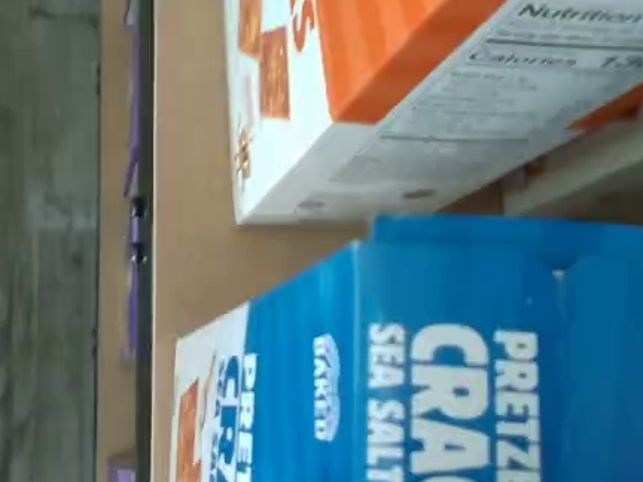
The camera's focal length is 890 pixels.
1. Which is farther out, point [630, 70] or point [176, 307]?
point [176, 307]
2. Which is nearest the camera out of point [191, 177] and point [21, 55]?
point [191, 177]
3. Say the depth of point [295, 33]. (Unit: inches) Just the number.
9.5
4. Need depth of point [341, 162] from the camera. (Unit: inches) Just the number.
10.0
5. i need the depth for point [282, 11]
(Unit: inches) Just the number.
10.0
